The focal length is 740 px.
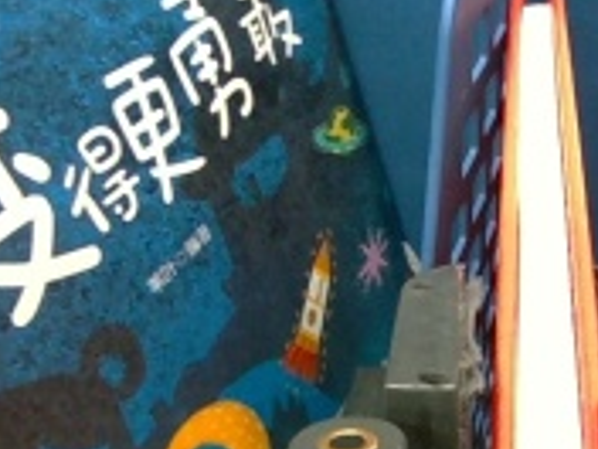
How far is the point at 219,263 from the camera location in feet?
0.613

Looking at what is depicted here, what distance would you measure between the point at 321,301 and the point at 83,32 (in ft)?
0.336

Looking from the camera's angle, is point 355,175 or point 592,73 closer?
point 592,73

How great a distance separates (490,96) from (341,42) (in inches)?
3.04

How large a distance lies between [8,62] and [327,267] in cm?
11.0

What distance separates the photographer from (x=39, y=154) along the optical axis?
14.6 cm

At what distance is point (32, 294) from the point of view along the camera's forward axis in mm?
145

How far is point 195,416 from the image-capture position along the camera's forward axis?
180mm

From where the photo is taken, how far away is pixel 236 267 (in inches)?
7.54

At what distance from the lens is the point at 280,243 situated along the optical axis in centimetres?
20.7

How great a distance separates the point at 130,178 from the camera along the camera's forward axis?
0.164 meters

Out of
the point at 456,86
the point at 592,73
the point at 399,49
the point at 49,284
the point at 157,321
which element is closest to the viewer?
the point at 456,86

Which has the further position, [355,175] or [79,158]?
[355,175]

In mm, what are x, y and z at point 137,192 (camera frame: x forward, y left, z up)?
(165, 32, 6)

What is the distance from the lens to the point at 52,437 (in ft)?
0.487

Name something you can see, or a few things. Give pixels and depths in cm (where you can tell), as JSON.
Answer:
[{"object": "dark blue picture book", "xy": [15, 243], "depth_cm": 14.2}, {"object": "thin red-covered book", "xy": [555, 294]}]

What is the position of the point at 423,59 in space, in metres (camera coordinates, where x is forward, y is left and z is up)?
(0.226, -0.038, 0.050)
